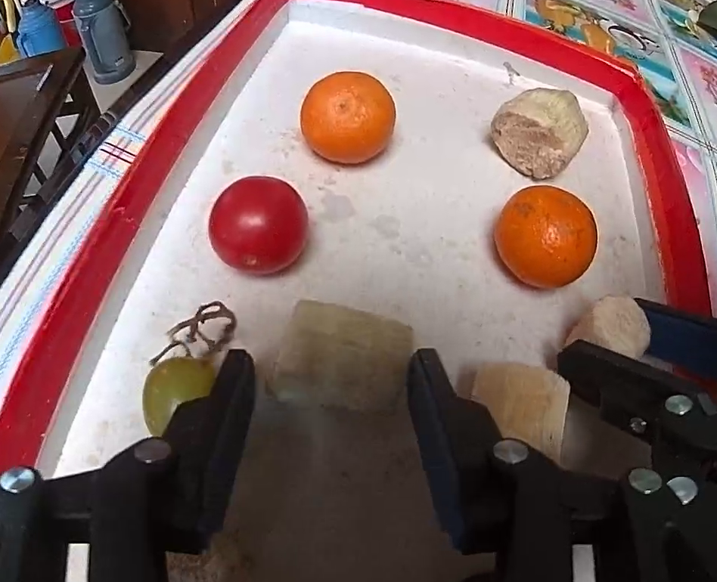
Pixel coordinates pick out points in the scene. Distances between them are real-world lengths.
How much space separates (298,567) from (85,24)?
1.51 metres

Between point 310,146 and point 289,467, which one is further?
point 310,146

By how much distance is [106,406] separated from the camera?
12.6cm

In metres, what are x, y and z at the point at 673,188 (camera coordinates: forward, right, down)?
(0.160, 0.134, -0.039)

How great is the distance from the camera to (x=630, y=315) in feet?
0.42

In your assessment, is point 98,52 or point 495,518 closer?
point 495,518

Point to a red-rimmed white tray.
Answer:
(94,243)

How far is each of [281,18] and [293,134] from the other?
0.08 metres

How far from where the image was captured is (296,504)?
0.12 metres

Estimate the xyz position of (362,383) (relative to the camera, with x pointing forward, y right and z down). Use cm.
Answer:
(11.2, 0.1, 2.3)

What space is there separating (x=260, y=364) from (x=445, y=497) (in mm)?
76

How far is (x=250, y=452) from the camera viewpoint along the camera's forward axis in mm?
125

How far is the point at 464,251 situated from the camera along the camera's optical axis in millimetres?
162

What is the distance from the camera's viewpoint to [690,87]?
0.25 metres

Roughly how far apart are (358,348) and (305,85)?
13.7cm

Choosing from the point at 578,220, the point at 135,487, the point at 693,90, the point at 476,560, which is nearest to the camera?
the point at 135,487

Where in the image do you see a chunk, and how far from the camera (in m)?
[340,354], 0.112 m

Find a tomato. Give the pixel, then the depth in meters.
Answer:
[259, 224], 0.132 meters

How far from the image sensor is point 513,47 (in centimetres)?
20.5

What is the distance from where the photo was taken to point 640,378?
10.4 cm
